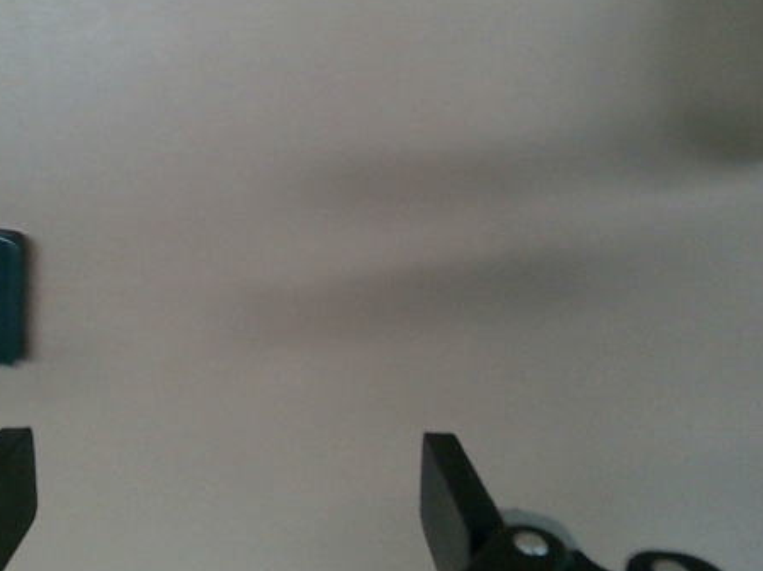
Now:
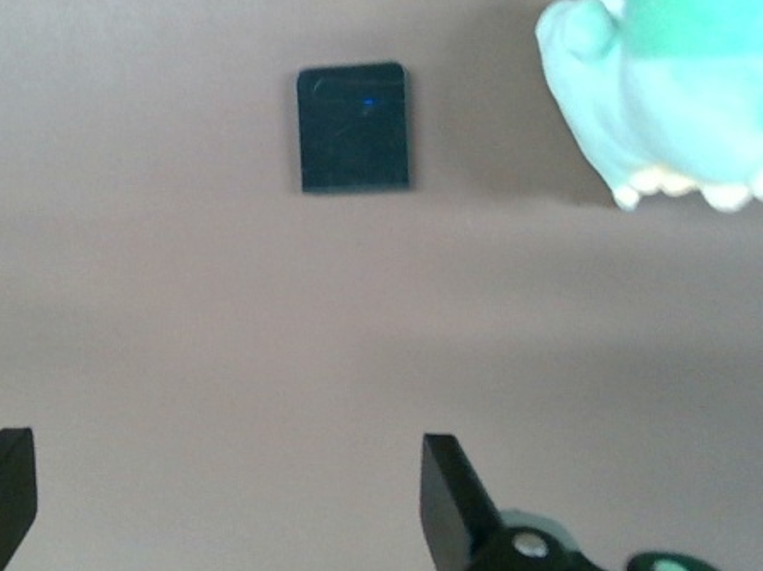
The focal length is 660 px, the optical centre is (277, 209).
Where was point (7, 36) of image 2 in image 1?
[120, 69]
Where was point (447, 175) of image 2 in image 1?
[677, 147]
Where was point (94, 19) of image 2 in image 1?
[229, 31]
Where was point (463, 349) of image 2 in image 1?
[710, 336]
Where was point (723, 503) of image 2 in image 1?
out of view
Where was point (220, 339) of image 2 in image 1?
[430, 378]
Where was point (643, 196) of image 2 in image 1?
out of view
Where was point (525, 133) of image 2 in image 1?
out of view
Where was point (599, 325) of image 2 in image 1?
out of view
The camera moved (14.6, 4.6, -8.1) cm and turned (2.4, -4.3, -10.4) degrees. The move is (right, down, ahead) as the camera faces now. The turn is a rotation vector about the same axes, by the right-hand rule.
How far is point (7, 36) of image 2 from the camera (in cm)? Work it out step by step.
In image 1: (120, 69)
Lens distortion: small
With the camera's turn undone = (120, 69) rotated by (-2.4, 4.3, 10.4) degrees = (197, 78)
Disparity in x = 197 − 7 = 190 px
Pixels from centre = 197 − 277 = -80 px
Depth = (focal length × move right − pixels from centre × move ahead) ÷ disparity = (660 × 14.6 − (-80) × (-8.1)) ÷ 190 = (9636 − 648) ÷ 190 = 8988 ÷ 190 = 47.3 cm
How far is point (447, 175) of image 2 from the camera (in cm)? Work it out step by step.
In image 1: (677, 147)
Lens distortion: small
With the camera's turn undone = (677, 147) rotated by (-2.4, 4.3, 10.4) degrees = (750, 254)
Disparity in x = 750 − 447 = 303 px
Pixels from centre = 750 − 277 = 473 px
Depth = (focal length × move right − pixels from centre × move ahead) ÷ disparity = (660 × 14.6 − 473 × (-8.1)) ÷ 303 = (9636 − (-3831.3)) ÷ 303 = 13467.3 ÷ 303 = 44.4 cm
